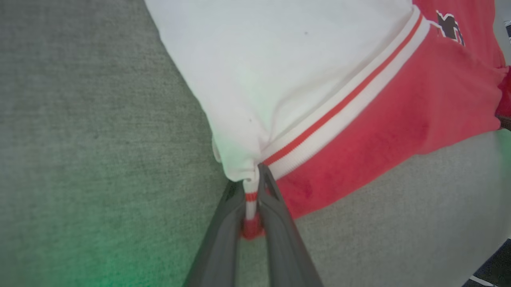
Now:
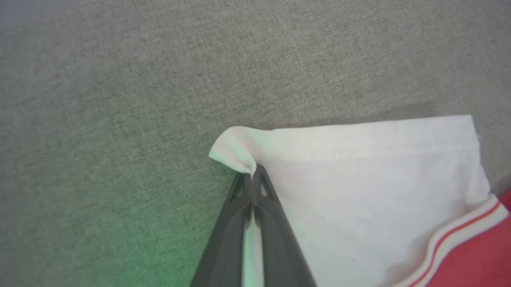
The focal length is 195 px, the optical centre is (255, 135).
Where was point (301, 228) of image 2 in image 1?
out of view
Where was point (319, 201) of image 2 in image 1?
out of view
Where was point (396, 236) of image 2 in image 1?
out of view
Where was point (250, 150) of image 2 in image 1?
moved
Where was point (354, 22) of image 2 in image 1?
out of view
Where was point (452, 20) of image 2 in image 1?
out of view
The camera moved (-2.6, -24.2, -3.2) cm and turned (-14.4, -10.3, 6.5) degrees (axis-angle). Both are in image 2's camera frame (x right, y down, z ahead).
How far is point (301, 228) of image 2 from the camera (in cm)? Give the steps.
In image 1: out of view, so can't triangulate
Depth by eye: about 10.2 cm
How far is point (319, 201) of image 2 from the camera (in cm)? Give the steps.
In image 1: out of view, so can't triangulate
Depth by eye: about 10.3 cm
